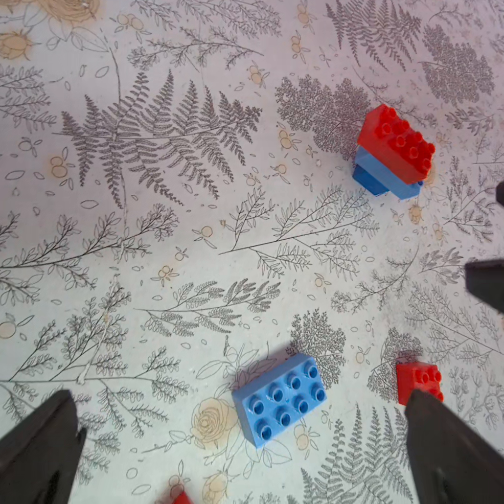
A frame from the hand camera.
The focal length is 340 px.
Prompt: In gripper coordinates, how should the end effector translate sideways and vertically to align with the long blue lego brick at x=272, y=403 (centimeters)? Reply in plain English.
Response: The alignment correction needed for the long blue lego brick at x=272, y=403 in the tool frame is 1.7 centimeters right and 12.9 centimeters down.

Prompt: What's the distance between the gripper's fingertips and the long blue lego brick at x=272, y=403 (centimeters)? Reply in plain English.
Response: From the fingertips, the distance to the long blue lego brick at x=272, y=403 comes to 15.9 centimeters.

